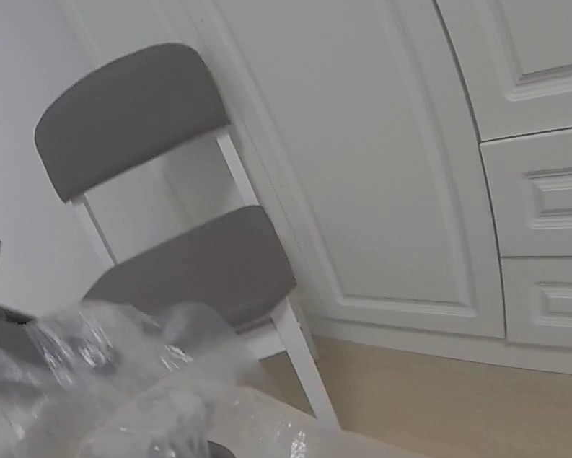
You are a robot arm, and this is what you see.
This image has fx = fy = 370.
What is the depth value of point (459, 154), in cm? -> 54.1 cm
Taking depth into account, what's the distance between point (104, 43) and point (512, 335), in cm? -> 107.7 cm
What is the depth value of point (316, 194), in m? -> 0.730 m
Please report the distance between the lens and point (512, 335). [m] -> 0.634 m
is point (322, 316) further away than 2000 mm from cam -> No
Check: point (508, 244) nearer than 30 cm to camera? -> No
